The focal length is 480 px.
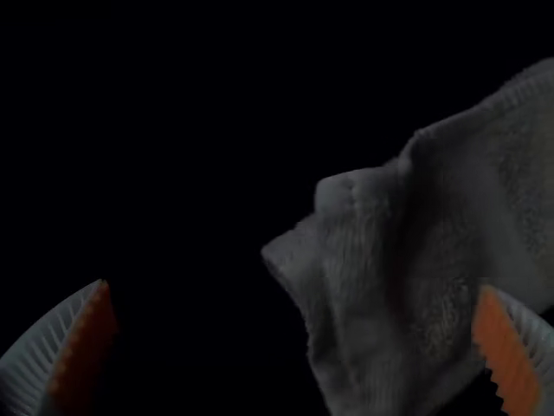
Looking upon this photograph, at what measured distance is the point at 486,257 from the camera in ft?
0.661

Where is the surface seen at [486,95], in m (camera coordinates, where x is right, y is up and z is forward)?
(0.092, 0.059, 0.211)

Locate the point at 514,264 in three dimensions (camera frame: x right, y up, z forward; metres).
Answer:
(0.101, -0.022, 0.202)

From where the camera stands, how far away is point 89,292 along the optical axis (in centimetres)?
13.3

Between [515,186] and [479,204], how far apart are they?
0.078ft

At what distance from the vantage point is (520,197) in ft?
0.685

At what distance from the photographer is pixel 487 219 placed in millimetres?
206

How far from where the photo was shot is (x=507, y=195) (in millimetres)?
209

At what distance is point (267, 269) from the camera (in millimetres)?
175

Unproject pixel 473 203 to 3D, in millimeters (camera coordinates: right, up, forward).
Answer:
(80, 6, 207)

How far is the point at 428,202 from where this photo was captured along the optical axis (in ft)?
0.661

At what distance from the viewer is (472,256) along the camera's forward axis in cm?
20.1

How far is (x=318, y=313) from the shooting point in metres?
0.183
